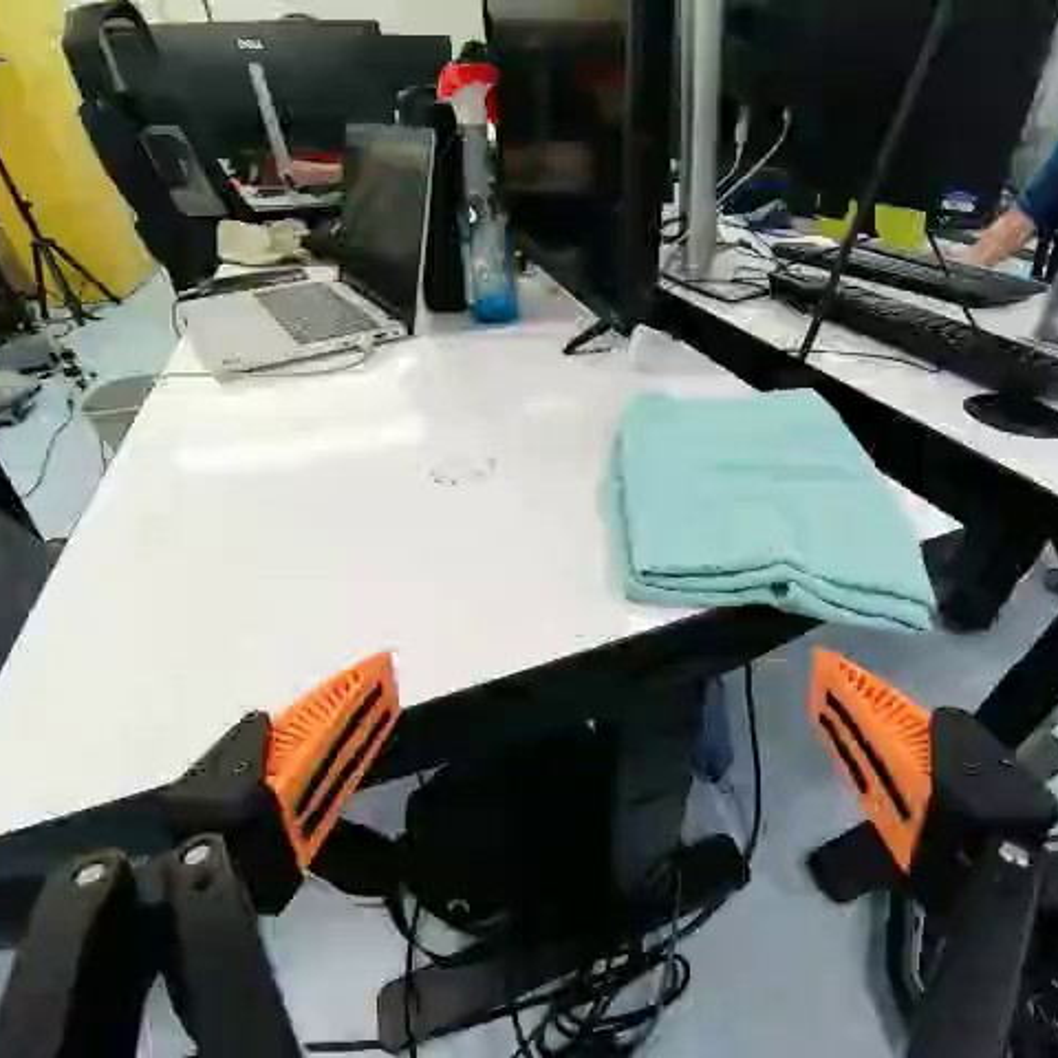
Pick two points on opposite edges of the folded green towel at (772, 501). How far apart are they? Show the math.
Real size ~ 22.1 cm
Edges: (605, 483), (907, 516)
Size in the image = sqrt((907 - 605)**2 + (516 - 483)**2) = 304 px
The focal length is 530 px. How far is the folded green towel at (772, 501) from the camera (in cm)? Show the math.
Depth = focal length * real size / size in the image = 530 * 22.1 / 304 = 38.5 cm
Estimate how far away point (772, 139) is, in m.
0.741
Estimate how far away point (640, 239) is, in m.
0.518
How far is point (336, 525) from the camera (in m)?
0.375
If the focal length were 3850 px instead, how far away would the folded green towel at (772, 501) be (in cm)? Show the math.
Depth = focal length * real size / size in the image = 3850 * 22.1 / 304 = 279.9 cm
